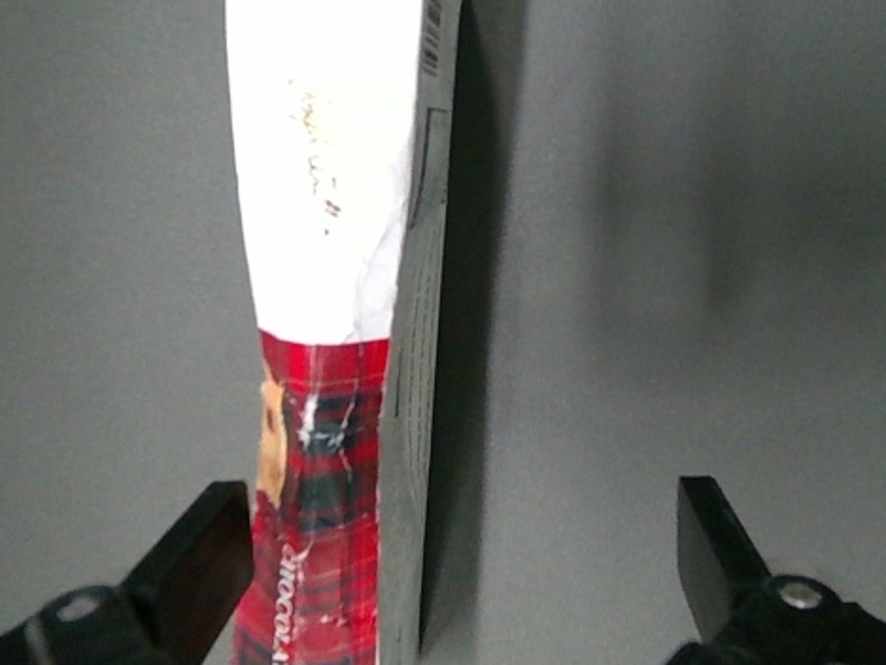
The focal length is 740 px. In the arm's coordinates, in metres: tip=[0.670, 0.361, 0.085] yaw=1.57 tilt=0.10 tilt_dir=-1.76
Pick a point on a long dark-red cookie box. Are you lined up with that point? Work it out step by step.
Long dark-red cookie box: pixel (339, 295)
Spot straight below the gripper: (496, 369)
Error right in the image ≈ -0.022 m
Error up in the image ≈ 0.044 m
Image right, in the arm's axes = (cos(yaw), sin(yaw)) = (cos(1.57), sin(1.57)) = (0.001, 1.000)
Image up, in the arm's axes = (-sin(yaw), cos(yaw)) = (-1.000, 0.001)
Move = error right * image right + error up * image up = -0.022 * (0.001, 1.000) + 0.044 * (-1.000, 0.001) = (-0.044, -0.022) m
Target = tip + move = (0.670, 0.361) + (-0.044, -0.022) = (0.626, 0.339) m
Length of the move = sqrt((-0.044)^2 + (-0.022)^2) = 0.049 m
Lined up (within 0.02 m)? 0.049 >= 0.02, so no
